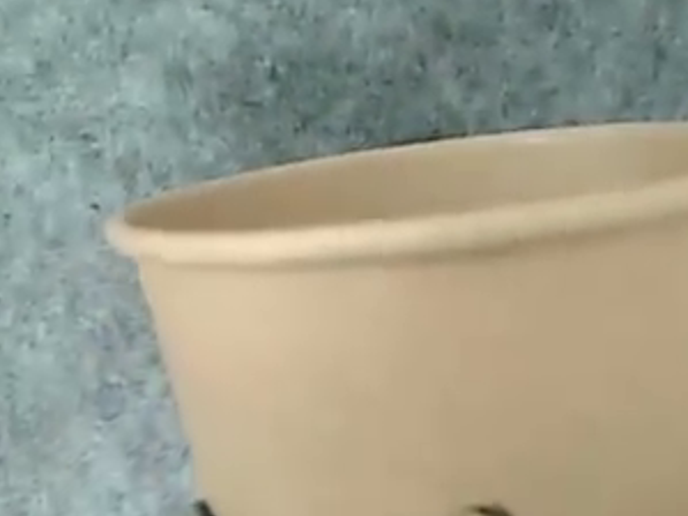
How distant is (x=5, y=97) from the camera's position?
0.149 metres

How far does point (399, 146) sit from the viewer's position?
0.150 metres

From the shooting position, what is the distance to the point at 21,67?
0.149 metres

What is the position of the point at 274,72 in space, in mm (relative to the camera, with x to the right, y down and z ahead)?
(-10, -26, 150)

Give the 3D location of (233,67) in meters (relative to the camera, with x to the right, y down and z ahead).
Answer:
(-0.016, -0.027, 0.150)

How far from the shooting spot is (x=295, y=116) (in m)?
0.150

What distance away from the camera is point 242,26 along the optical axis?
5.87 inches

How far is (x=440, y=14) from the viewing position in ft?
0.491

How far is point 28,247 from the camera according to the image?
151 millimetres

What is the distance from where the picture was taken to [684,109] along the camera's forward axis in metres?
0.151

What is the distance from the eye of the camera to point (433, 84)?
15.0 centimetres

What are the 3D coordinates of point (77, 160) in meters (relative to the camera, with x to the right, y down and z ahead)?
(-0.038, -0.014, 0.150)
